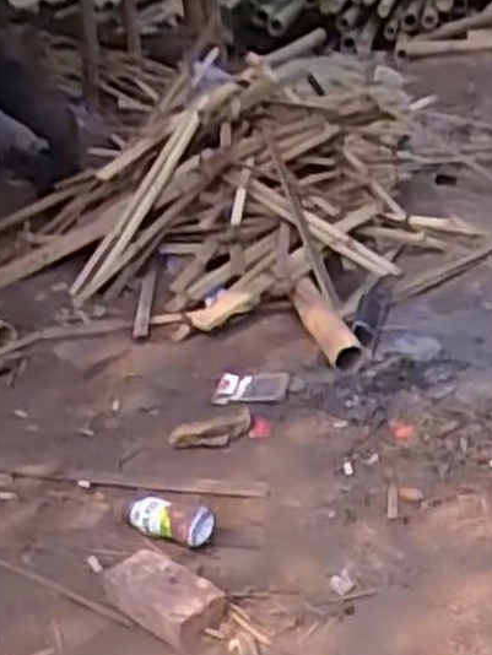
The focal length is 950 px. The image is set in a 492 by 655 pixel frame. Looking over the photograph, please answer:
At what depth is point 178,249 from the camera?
2.277 m

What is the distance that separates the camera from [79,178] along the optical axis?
8.495ft

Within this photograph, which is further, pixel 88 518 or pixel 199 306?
pixel 199 306

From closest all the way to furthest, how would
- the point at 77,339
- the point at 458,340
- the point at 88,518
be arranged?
the point at 88,518
the point at 458,340
the point at 77,339

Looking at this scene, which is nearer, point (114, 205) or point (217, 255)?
point (217, 255)

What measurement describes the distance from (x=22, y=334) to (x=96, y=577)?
2.836 feet

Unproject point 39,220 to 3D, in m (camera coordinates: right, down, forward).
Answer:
(-0.532, -0.273, 2.606)

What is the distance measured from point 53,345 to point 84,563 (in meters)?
0.714

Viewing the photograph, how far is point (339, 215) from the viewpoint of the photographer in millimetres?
2245

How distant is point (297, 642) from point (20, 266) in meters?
1.529

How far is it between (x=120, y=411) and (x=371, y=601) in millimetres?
689

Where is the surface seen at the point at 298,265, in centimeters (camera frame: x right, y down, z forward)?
(11.4, -13.0, 204.8)

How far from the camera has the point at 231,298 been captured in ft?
6.813

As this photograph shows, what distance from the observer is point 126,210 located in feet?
8.085

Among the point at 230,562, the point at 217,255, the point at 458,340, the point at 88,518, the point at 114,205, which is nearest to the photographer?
the point at 230,562

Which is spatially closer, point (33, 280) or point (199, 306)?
point (199, 306)

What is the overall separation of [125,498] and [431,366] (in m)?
0.582

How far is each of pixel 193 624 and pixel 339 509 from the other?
11.90 inches

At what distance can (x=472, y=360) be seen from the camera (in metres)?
1.697

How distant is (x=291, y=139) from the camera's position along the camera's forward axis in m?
2.387

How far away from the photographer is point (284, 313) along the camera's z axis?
2.002 metres

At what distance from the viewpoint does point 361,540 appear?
129.4 cm

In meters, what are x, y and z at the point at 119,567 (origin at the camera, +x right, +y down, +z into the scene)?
(-0.173, 0.328, 1.295)
